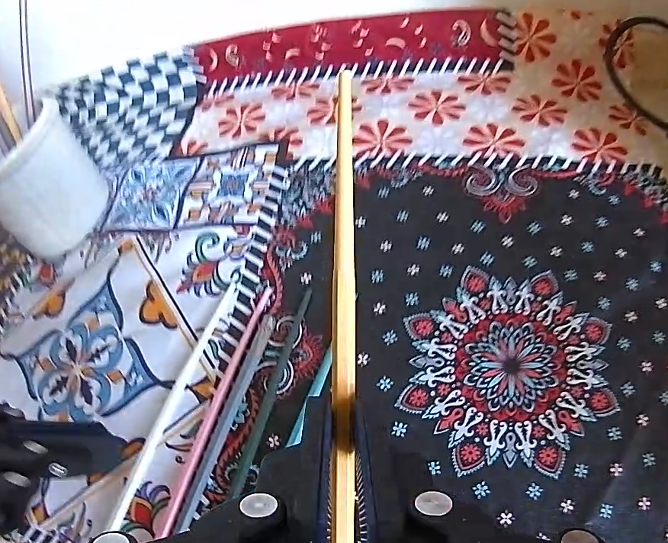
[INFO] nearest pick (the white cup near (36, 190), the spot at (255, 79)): the white cup near (36, 190)
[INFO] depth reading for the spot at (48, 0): 0.317 metres
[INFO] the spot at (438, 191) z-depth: 0.270 metres
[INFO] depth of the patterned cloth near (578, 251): 0.228 metres
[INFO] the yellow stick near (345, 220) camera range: 0.146 metres
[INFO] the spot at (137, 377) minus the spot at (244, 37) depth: -0.098 metres
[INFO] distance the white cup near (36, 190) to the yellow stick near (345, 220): 0.234 metres
